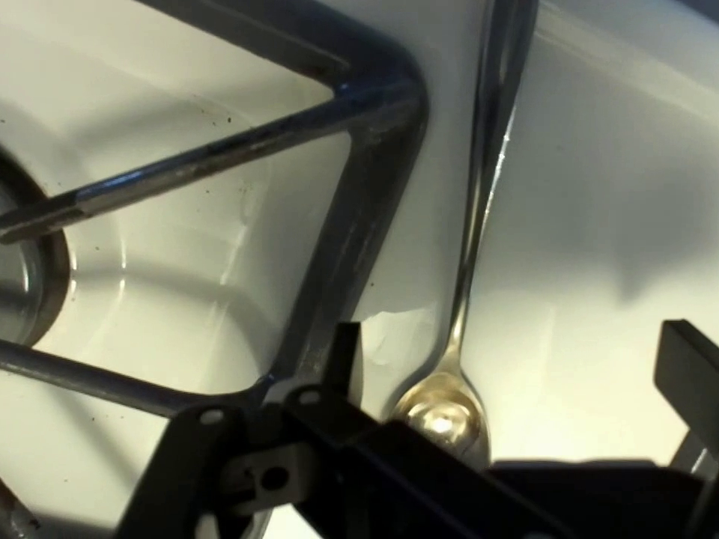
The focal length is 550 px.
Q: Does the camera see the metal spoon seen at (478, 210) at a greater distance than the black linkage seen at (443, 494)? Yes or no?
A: yes
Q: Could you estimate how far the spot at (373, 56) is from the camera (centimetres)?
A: about 16 centimetres
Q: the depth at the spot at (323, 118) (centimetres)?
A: about 15 centimetres
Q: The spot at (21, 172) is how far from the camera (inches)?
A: about 7 inches
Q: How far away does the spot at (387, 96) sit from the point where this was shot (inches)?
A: about 6 inches
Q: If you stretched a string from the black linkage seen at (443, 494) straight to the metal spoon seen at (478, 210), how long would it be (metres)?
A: about 0.11 metres
